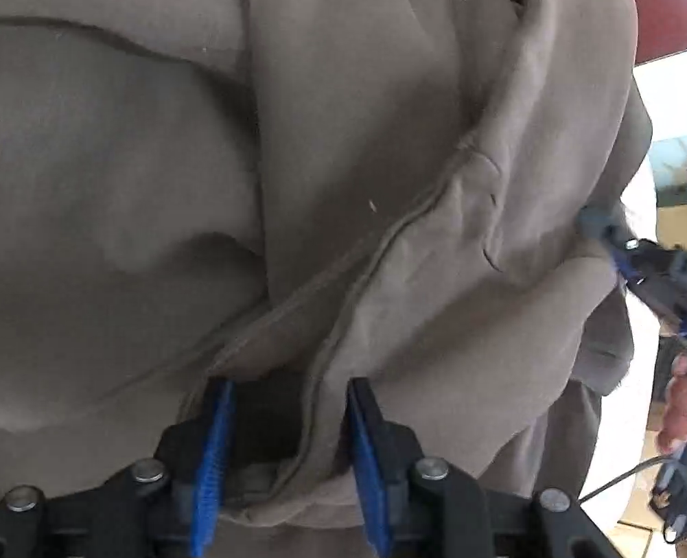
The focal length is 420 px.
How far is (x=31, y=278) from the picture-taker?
9.5cm

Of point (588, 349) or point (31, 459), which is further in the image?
point (588, 349)

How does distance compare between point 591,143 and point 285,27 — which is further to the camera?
point 591,143

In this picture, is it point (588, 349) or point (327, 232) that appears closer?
point (327, 232)

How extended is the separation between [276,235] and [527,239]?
0.08 meters

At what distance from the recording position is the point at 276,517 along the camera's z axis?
10.2 cm

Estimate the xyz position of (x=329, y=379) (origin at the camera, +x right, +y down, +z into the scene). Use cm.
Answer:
(-0.3, 2.5, 10.4)

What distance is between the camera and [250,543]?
0.13 meters

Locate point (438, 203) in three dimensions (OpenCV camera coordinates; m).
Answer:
(0.025, -0.019, 0.106)

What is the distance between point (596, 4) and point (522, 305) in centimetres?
10.7

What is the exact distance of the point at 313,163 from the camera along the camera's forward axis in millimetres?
100

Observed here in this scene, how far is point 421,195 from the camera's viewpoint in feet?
0.36

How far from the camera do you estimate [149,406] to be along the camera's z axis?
4.50 inches

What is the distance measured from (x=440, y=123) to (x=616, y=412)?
1.347 feet

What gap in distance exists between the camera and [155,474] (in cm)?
6.6

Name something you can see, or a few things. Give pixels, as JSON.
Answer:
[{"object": "crumpled grey-brown hooded sweatshirt", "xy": [40, 183]}]

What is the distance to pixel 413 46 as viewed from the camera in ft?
0.34

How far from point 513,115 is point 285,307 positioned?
0.08 m
